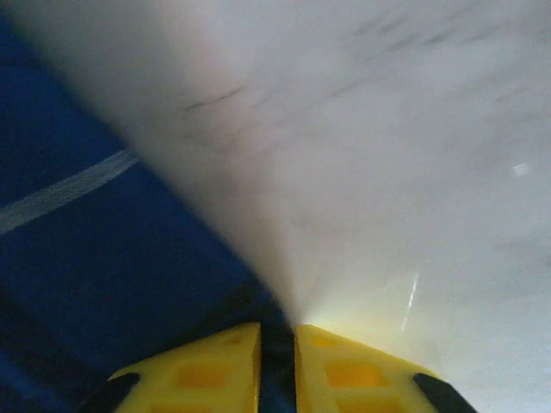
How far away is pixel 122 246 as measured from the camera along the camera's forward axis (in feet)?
0.23

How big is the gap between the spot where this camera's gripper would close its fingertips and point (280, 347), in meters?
0.006

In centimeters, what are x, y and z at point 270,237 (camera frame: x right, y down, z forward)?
(-0.1, 0.6, 7.7)

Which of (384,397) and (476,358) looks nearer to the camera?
(384,397)

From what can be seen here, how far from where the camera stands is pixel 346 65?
0.178ft

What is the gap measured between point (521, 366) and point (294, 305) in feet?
0.18

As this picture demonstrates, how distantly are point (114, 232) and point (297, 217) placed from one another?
0.04 meters

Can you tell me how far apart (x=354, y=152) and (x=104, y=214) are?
0.05 m

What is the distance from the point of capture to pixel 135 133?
0.229ft

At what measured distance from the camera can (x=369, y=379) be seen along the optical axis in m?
0.07

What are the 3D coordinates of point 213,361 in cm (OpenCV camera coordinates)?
(-1.3, 3.1, 7.0)

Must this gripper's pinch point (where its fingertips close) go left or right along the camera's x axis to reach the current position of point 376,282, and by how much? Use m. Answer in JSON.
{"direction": "right", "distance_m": 0.022}

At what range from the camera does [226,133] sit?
6.7 cm

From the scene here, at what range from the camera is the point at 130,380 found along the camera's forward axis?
2.41 inches

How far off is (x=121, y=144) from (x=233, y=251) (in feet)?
0.11

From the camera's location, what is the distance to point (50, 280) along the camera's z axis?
0.07m

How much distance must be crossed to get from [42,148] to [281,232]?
50mm

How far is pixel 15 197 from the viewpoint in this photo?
63 mm

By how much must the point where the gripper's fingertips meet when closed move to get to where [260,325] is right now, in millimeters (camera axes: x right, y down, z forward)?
(-4, -6, -6)

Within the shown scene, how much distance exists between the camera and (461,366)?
0.08 metres

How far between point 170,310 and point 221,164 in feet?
0.11

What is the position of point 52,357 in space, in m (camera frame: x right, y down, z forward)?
(-0.047, 0.031, 0.071)

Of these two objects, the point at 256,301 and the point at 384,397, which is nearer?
the point at 384,397
